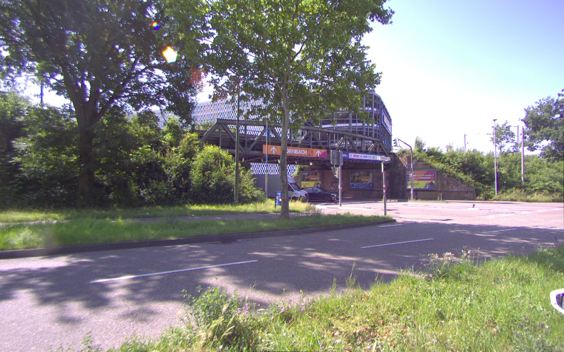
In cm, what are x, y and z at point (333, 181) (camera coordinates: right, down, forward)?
(794, 51, 4643)

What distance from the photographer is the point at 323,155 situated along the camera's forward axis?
1458 inches

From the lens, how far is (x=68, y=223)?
922 centimetres

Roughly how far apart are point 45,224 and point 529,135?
239 ft

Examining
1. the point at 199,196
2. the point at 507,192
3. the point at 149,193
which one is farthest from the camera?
the point at 507,192

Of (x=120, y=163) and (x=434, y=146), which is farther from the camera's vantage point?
(x=434, y=146)

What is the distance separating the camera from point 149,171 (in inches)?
818

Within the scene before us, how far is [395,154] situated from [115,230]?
1614 inches

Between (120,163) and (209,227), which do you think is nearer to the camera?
(209,227)

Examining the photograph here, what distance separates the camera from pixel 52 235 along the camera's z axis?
291 inches

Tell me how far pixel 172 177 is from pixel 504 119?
51.8 m

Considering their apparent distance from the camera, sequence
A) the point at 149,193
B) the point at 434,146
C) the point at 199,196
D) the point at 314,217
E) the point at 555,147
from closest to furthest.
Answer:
the point at 314,217 < the point at 149,193 < the point at 199,196 < the point at 434,146 < the point at 555,147

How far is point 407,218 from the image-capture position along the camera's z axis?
15.1 meters

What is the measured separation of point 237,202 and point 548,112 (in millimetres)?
63792

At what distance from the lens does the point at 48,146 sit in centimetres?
1586

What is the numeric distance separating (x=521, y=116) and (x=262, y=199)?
5897 centimetres

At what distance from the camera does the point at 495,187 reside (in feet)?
127

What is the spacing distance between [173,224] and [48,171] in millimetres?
9709

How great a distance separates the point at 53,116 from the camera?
621 inches

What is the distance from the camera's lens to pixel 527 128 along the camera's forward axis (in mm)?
59377

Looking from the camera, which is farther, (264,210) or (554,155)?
(554,155)

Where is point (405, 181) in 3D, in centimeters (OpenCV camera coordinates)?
(1732, 39, 4144)

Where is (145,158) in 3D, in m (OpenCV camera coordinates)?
(-9.26, -1.26, 19.29)
